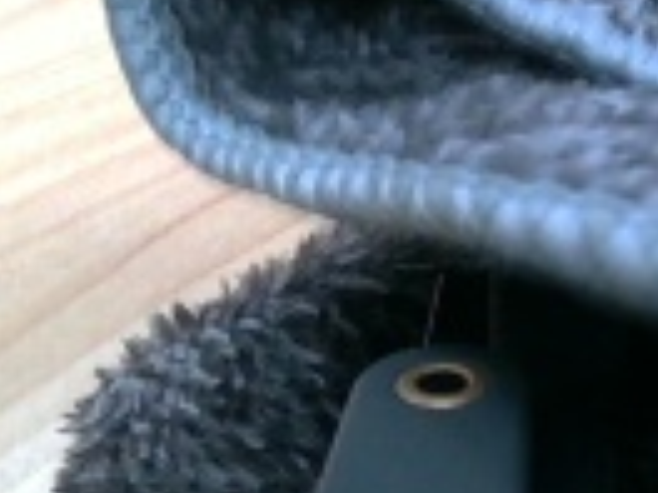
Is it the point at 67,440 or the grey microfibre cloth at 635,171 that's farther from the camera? the point at 67,440
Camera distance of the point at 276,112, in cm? 10.2 cm
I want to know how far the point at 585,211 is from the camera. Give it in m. 0.077 m
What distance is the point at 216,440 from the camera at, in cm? 11.3 cm
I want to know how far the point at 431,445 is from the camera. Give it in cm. 7.1 cm
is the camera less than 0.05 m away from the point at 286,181 no
